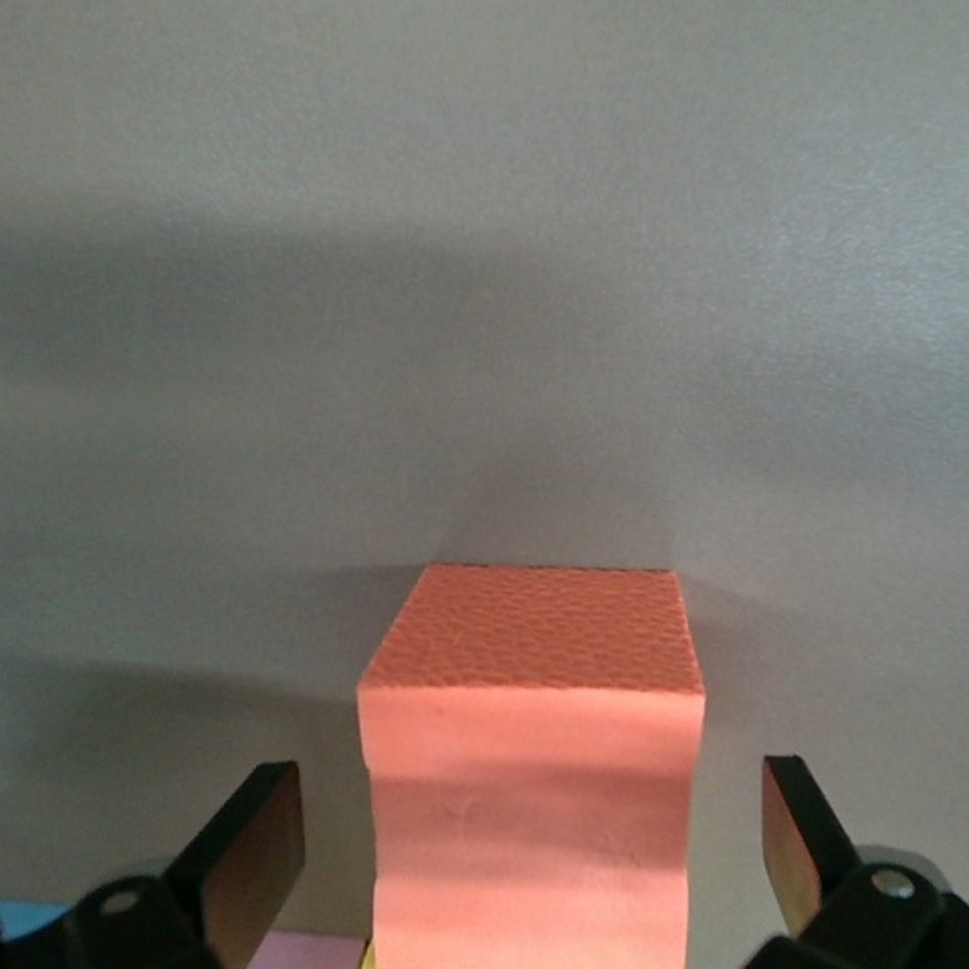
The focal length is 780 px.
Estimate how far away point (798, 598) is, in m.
0.192
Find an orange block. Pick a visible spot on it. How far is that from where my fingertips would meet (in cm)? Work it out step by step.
Where the fingertips would meet: pixel (532, 772), depth ≈ 16.4 cm
Orange block: pixel (531, 697), depth ≈ 12.7 cm
Forward = object depth − fingertip depth = 12.7 − 16.4 = -3.7 cm
Right of the fingertips ≈ 0.2 cm
Down from the fingertips ≈ -2.6 cm
Straight-line distance = √(forward² + right² + down²) = √((-3.7)² + 0.2² + (-2.6)²) = 4.5 cm
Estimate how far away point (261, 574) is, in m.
0.191
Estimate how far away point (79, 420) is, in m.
0.182
